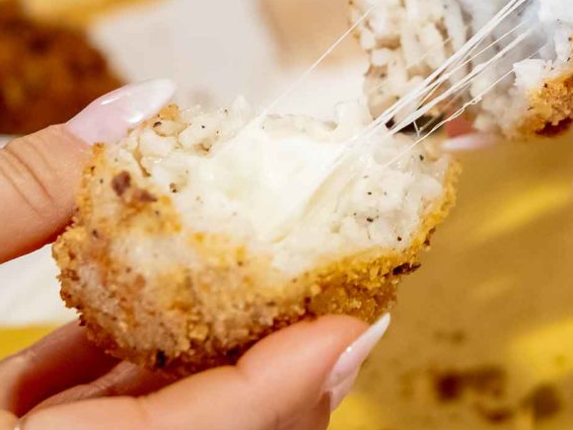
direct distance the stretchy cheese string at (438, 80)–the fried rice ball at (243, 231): 39 mm
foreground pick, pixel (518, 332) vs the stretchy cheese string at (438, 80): the stretchy cheese string at (438, 80)
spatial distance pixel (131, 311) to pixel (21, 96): 166 mm
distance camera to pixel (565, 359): 301 mm
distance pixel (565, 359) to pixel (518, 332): 10 mm
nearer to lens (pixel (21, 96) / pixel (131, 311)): pixel (131, 311)
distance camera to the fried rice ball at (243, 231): 221 mm
